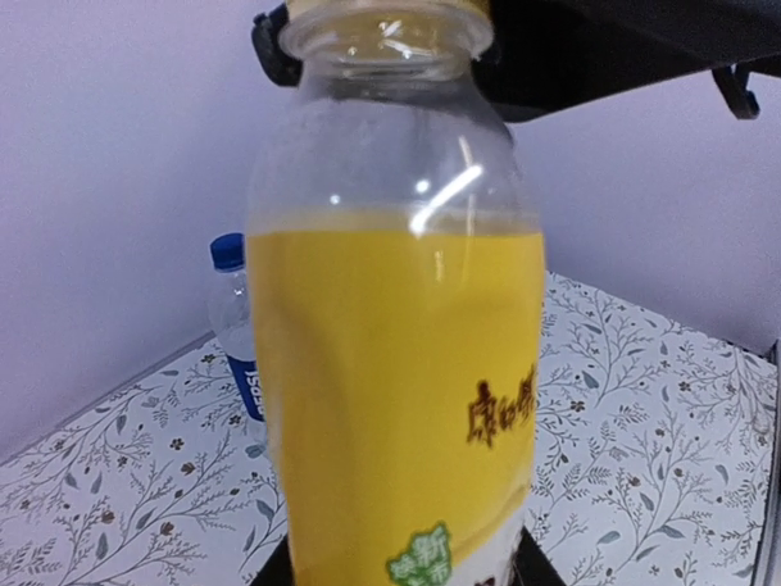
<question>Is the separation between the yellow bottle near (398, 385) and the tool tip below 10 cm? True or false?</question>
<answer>True</answer>
